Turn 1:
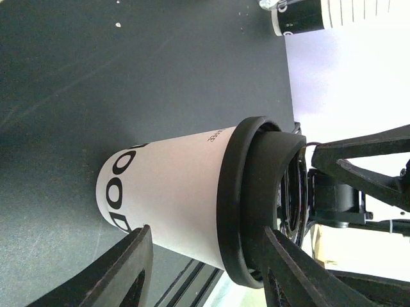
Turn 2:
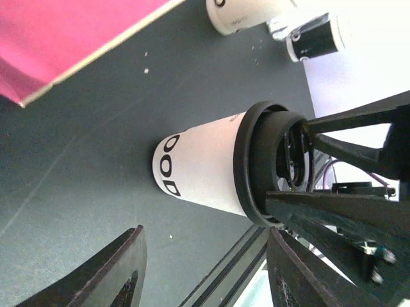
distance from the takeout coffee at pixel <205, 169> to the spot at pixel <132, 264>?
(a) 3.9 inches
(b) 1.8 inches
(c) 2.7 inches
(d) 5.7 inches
a
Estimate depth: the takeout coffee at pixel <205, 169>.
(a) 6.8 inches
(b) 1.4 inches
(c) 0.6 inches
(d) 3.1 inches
a
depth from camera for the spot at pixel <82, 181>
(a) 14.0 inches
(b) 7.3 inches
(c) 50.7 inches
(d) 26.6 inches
b
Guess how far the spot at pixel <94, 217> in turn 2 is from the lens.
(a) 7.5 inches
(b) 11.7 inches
a
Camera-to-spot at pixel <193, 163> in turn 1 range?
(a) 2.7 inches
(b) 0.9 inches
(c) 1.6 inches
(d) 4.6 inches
d
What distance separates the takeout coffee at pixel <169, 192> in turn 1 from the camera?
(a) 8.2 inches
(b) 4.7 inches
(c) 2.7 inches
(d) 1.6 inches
b
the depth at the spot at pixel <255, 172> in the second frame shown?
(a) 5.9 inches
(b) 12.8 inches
a
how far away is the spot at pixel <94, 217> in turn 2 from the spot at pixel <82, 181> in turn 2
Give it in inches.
1.1 inches
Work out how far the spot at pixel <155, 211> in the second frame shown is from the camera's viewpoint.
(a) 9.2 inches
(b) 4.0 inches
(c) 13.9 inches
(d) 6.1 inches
a
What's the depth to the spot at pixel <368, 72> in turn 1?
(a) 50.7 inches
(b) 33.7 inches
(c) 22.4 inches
c
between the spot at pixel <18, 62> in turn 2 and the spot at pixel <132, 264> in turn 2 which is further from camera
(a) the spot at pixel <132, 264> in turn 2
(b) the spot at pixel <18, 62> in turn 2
b
